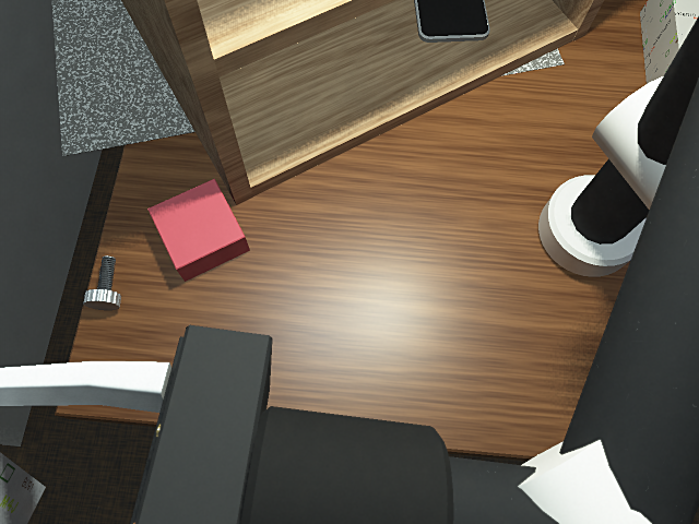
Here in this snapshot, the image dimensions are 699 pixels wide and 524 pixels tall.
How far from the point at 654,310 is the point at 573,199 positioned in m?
0.326

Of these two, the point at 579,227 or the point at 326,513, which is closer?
the point at 326,513

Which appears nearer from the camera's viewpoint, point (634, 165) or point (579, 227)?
point (634, 165)

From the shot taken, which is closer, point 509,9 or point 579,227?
point 579,227

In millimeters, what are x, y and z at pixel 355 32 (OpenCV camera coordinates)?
(6, -235, 610)

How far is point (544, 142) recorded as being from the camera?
0.587m

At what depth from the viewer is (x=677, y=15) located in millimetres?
567

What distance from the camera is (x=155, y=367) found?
24.1cm

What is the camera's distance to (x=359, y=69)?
593 mm

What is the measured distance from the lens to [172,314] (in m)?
0.517

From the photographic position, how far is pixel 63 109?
590mm

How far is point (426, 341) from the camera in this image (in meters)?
0.512

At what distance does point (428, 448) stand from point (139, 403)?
0.395ft

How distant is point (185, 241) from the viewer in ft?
1.664

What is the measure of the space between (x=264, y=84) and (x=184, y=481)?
0.455 m

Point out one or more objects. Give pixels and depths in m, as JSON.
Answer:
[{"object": "bolt", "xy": [104, 287], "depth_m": 0.504}, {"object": "box", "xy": [199, 229], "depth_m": 0.511}]

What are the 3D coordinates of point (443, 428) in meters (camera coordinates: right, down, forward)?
(0.077, 0.136, 0.486)

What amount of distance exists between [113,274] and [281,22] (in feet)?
0.856
